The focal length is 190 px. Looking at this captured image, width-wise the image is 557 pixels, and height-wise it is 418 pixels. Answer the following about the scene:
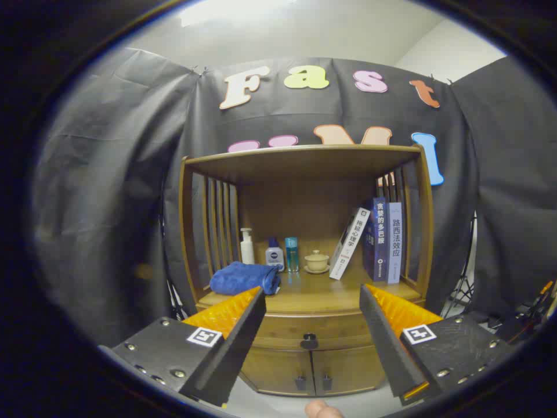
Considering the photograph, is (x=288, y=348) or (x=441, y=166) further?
(x=441, y=166)

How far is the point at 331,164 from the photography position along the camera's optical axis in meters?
0.46

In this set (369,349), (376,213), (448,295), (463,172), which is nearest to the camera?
(369,349)

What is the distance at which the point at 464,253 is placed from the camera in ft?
2.12

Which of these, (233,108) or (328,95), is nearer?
(328,95)

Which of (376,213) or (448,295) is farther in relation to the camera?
(448,295)

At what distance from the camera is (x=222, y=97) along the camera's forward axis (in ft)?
2.69

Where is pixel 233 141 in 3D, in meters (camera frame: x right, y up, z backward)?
(-0.216, 0.349, -0.802)

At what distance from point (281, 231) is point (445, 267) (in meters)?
0.89

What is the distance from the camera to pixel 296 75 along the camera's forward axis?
762 millimetres

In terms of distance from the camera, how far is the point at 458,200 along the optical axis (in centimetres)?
62.9

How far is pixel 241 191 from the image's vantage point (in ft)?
2.43

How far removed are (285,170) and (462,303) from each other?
1637mm

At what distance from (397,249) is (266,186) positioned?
521mm

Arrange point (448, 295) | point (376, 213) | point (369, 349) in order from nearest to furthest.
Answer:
1. point (369, 349)
2. point (376, 213)
3. point (448, 295)

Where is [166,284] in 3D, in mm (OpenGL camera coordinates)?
(-519, -363, -669)

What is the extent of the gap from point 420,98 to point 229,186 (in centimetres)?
115.0

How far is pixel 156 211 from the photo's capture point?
707mm

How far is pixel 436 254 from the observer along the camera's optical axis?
0.66m

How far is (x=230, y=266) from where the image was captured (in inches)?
20.84

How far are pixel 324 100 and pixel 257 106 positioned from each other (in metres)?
0.32

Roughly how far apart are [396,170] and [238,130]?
2.265ft

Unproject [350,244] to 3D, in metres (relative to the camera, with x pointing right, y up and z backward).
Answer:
(0.199, -0.114, -0.498)
